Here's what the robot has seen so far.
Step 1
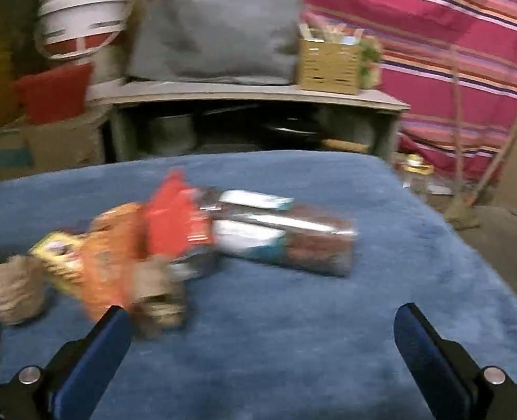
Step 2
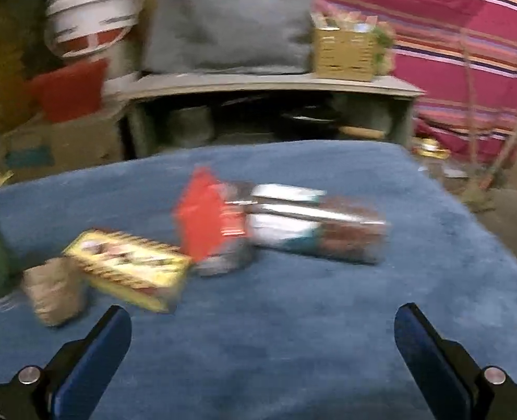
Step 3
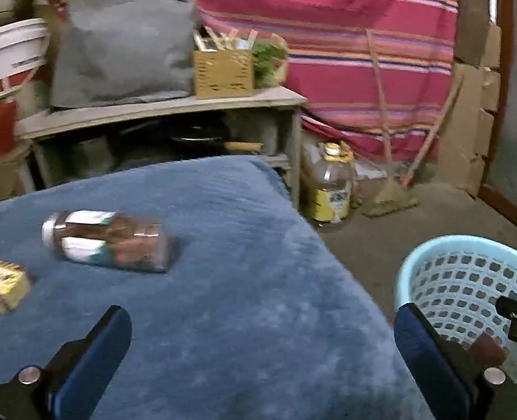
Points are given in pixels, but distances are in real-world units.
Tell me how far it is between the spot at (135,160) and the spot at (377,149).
1062 mm.
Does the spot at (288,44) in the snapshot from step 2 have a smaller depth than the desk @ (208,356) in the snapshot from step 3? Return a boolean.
False
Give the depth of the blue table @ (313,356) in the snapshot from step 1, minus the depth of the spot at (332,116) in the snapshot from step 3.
-1127 mm.
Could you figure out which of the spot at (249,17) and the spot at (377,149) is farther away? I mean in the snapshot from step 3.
The spot at (377,149).
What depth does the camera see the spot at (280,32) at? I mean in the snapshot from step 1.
727 mm.
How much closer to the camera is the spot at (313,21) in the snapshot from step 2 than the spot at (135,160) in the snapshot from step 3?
225 mm.
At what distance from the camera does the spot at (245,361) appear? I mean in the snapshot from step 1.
196 mm.
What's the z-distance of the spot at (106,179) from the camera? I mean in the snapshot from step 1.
380 mm.
